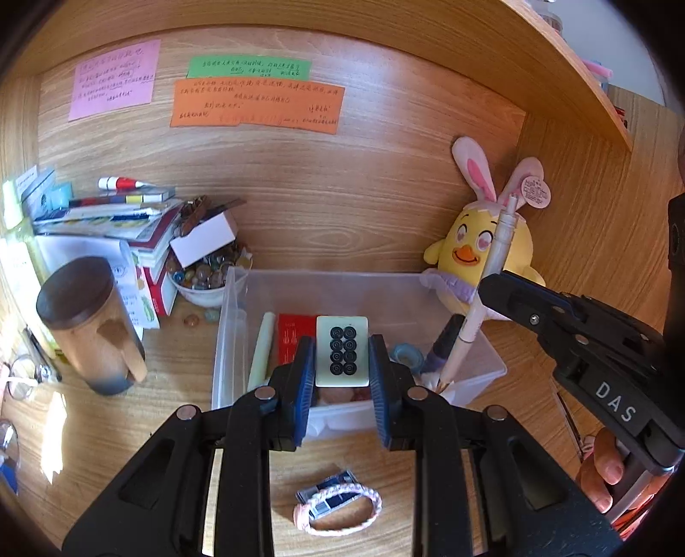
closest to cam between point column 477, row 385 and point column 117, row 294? Point column 117, row 294
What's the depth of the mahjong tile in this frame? 123 mm
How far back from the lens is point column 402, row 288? 327 mm
